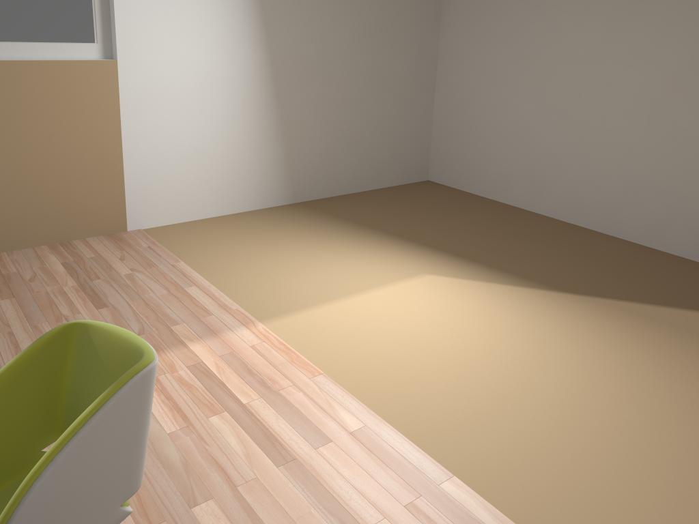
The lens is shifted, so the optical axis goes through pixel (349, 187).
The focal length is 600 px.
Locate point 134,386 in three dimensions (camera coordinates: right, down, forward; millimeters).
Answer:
(-501, 462, 1397)

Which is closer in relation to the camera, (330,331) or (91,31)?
(330,331)

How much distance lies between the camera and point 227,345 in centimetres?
307

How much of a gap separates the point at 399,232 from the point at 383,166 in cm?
141

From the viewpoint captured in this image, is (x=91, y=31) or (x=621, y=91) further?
(x=621, y=91)

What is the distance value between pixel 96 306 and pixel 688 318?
3.47 m

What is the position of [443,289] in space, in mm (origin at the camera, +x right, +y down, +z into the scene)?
(601, 653, 3846)

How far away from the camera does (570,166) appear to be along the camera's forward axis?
17.2 ft

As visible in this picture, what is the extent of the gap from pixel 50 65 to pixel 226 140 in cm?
144

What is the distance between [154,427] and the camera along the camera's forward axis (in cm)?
243

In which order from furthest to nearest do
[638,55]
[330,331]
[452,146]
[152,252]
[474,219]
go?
[452,146]
[474,219]
[638,55]
[152,252]
[330,331]

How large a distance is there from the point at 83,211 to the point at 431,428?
10.2ft

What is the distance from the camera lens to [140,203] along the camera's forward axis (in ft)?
15.4

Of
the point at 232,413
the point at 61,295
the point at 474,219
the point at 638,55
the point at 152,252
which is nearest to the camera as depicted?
the point at 232,413

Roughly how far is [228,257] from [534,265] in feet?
7.18

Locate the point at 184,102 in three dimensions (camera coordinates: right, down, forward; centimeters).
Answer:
(-129, -67, 471)

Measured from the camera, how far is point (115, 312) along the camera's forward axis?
3.37 metres

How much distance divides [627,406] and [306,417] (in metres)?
1.44

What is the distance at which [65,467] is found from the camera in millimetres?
1269

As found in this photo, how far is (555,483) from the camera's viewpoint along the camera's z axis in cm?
222

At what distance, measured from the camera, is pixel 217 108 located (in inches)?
193

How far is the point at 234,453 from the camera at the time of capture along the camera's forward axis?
7.56ft

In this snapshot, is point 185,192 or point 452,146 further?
point 452,146
